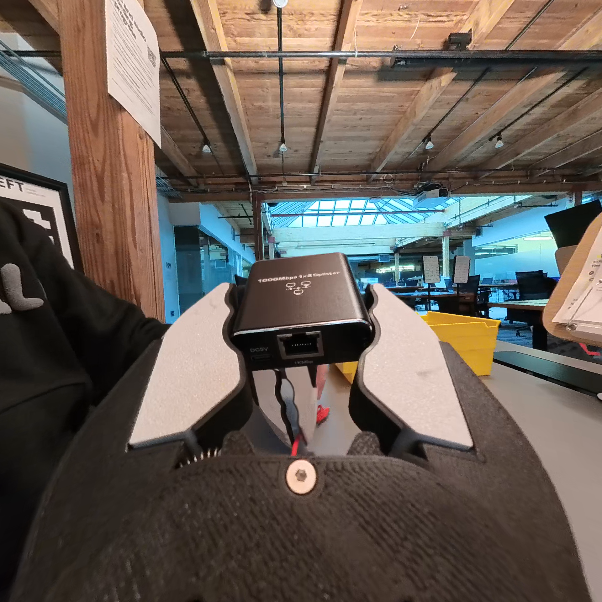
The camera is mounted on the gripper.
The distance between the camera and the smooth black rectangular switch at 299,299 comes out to 0.10 meters.
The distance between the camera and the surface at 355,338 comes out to 0.10 meters.
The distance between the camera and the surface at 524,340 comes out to 3.62 meters.
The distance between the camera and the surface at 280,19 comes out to 2.29 meters.
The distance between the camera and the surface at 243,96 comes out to 3.31 meters.
